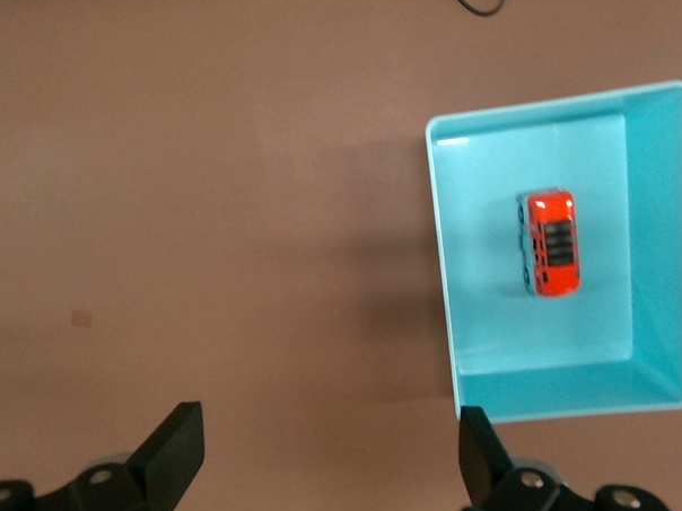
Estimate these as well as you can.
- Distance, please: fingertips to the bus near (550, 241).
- 37.7 centimetres.
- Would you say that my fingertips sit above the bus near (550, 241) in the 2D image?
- No.
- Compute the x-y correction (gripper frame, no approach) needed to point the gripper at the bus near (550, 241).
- Right: 21.3 centimetres; up: 4.1 centimetres.
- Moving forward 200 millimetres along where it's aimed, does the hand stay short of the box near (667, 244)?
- Yes.
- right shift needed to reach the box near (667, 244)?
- Yes.
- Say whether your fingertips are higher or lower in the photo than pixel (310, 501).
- Higher.
